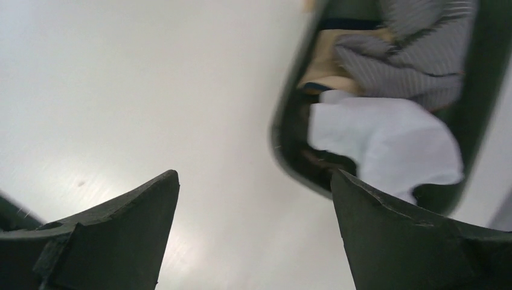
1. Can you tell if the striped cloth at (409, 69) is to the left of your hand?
no
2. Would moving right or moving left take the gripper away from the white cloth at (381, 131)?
left
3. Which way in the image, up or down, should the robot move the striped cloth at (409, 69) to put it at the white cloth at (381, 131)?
down
